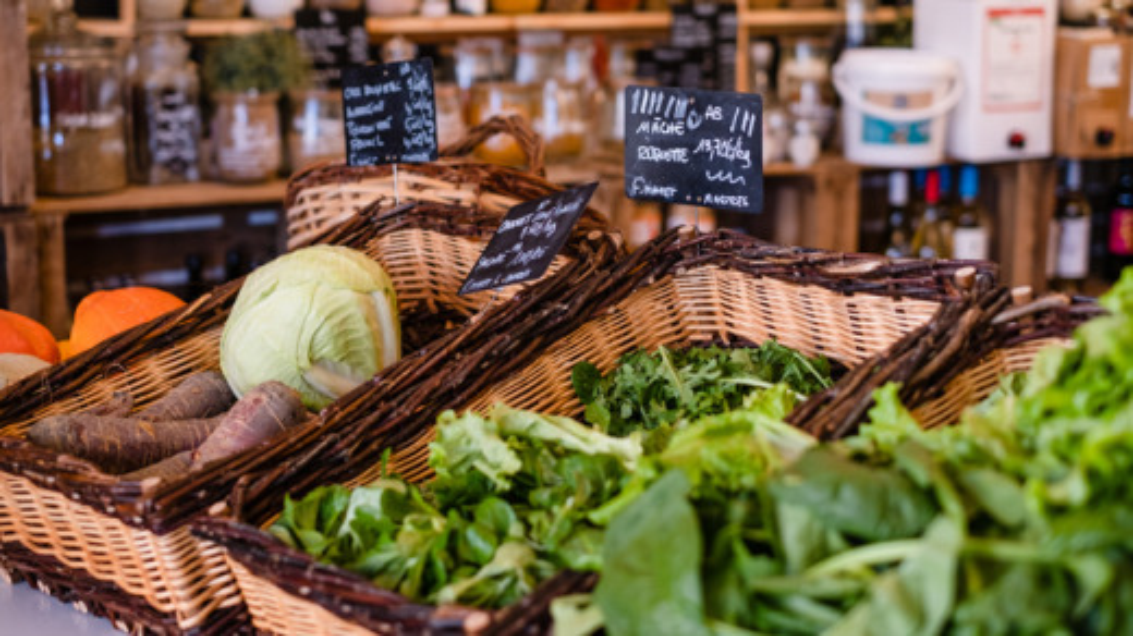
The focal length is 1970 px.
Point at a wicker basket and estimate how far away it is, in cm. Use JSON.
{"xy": [415, 184], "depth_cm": 223.9}
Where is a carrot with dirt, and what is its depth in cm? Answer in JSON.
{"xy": [120, 438], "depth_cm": 181.2}
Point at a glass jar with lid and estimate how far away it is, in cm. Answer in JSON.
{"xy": [164, 107], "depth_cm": 303.0}
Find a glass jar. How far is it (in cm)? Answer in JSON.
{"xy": [77, 112], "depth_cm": 288.7}
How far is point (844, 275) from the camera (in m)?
1.886
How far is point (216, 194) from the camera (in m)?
3.073
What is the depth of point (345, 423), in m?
1.750
